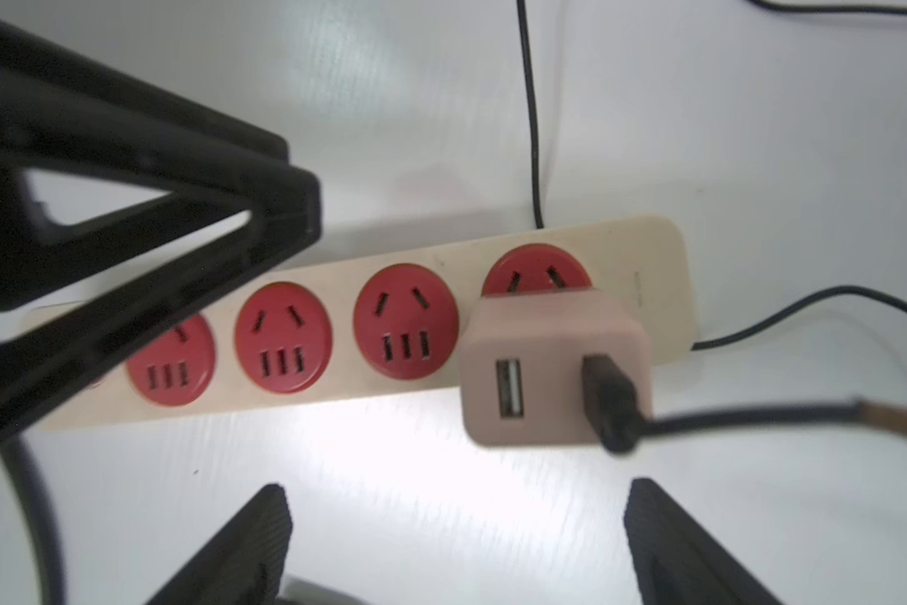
Question: In the left-right direction, how far is the power strip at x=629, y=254 from the fingers? I need it in centimetres. Format: JSON Count left as positive.
Answer: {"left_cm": -5.5}

Question: What is the depth value of the power strip? I need it in centimetres. Format: JSON
Answer: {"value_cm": 13.5}

